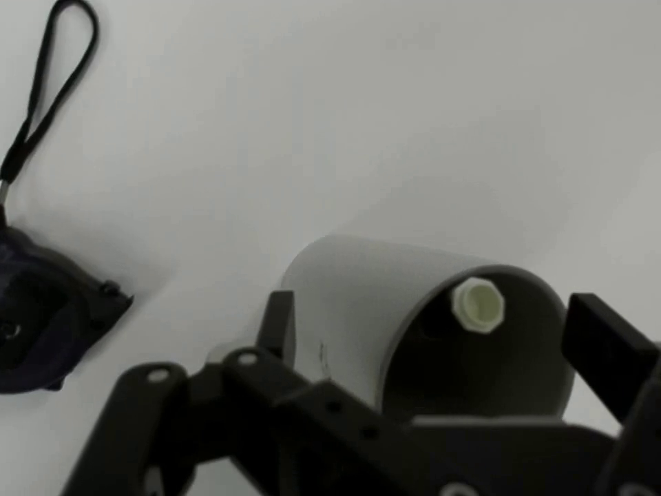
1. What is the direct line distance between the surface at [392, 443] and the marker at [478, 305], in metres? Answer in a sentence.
The surface at [392, 443] and the marker at [478, 305] sit about 0.079 m from each other.
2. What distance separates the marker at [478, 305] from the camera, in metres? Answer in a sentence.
The camera sees the marker at [478, 305] at a depth of 0.151 m.
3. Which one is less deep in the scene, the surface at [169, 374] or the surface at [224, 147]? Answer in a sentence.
Of the surface at [224, 147] and the surface at [169, 374], the one nearer the lens is the surface at [169, 374].
